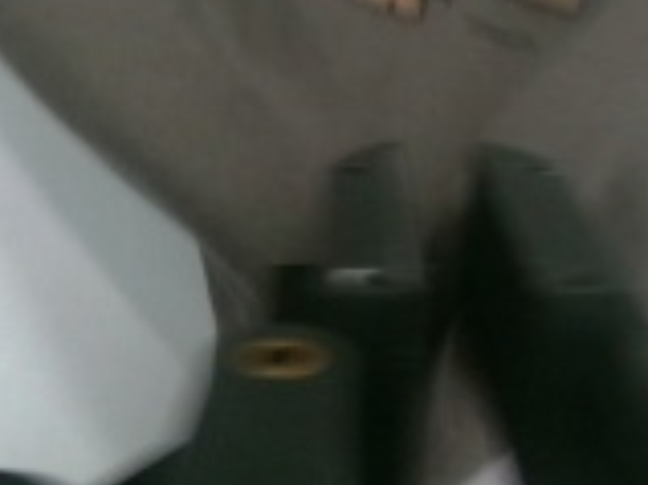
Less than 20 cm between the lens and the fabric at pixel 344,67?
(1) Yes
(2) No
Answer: 1
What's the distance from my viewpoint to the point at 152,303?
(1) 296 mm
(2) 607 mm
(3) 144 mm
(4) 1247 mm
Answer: 3
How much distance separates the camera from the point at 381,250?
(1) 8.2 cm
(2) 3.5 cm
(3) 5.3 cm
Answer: 1
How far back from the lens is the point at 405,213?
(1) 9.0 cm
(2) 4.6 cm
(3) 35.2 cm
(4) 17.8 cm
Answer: 1
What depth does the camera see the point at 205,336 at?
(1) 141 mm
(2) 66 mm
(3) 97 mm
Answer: 1
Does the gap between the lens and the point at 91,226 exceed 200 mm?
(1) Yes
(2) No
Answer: 2
